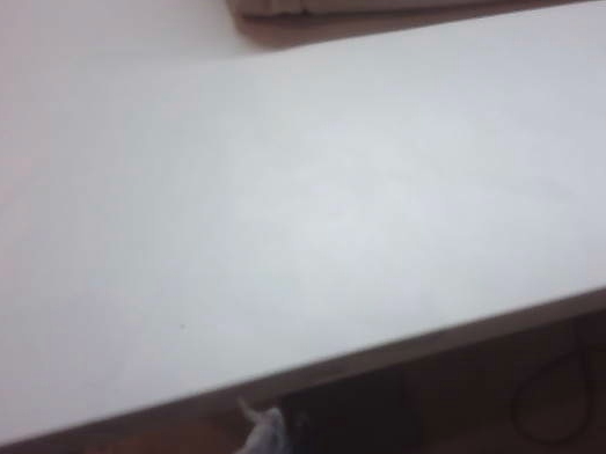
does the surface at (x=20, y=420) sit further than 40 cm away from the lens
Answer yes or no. no
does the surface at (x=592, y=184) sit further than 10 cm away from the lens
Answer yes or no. yes
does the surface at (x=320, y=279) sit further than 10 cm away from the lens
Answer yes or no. yes
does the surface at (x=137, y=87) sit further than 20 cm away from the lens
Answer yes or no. yes
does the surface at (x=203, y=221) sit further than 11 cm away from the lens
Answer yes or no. yes
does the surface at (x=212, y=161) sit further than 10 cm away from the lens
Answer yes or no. yes
